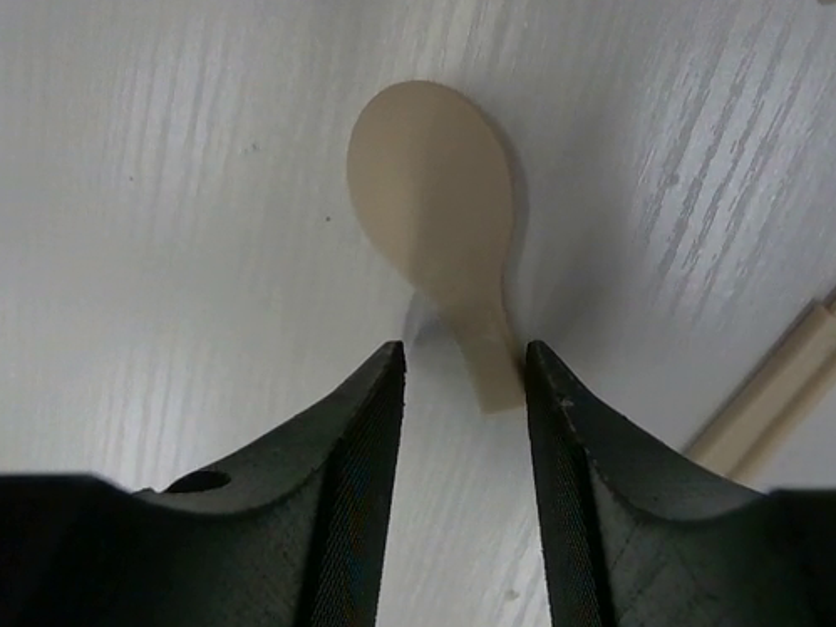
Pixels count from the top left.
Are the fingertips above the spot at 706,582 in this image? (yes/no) yes
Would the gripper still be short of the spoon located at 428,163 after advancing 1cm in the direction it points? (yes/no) yes
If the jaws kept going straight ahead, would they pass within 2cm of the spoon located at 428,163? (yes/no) no
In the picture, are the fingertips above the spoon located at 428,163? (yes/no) no
